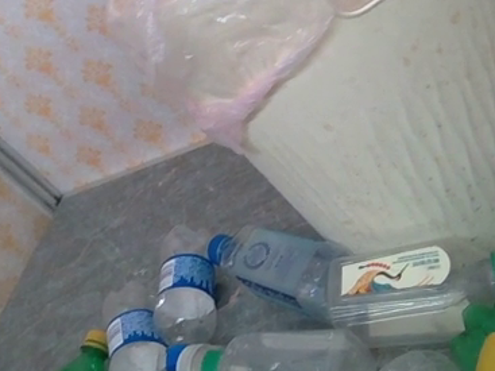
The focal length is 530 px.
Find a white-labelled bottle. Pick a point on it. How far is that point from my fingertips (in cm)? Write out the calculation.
Where the fingertips would meet: at (214, 358), depth ≈ 9.3 cm
White-labelled bottle: at (186, 312), depth ≈ 49.8 cm
Forward = object depth − fingertip depth = 49.8 − 9.3 = 40.5 cm
Right of the fingertips ≈ -2.4 cm
Down from the fingertips ≈ 10.9 cm
Distance = √(forward² + right² + down²) = √(40.5² + (-2.4)² + 10.9²) = 42.0 cm
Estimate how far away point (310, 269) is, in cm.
42.5
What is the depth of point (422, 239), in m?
0.39
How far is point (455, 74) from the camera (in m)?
0.30
